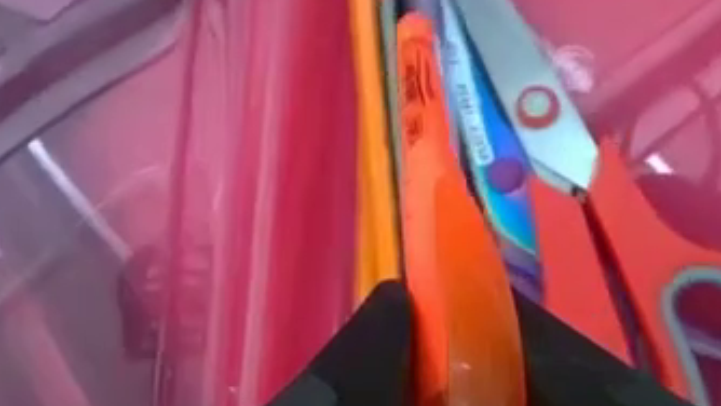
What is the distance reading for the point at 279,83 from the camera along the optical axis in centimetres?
18.2

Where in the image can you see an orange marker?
[460,318]

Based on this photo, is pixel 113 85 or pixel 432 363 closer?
pixel 432 363

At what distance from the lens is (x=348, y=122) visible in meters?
0.199

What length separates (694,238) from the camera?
0.576ft

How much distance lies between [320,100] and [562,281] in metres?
0.080

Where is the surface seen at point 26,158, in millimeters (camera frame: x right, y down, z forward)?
(-97, -13, 206)

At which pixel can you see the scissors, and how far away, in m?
[637, 240], 0.163 m

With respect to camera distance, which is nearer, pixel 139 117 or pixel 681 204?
pixel 681 204

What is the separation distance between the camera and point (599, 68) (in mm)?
187

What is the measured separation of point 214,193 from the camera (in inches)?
7.64

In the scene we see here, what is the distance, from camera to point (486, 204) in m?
0.177

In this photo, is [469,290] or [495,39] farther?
[495,39]

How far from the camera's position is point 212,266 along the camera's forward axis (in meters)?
0.192

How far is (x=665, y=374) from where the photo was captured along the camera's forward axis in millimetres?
156

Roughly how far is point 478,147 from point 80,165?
0.116 m

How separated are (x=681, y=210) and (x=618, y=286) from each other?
0.029m

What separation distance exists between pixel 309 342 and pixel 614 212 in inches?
3.44

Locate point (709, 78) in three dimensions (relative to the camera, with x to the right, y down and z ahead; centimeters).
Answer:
(9.1, -3.2, 17.7)
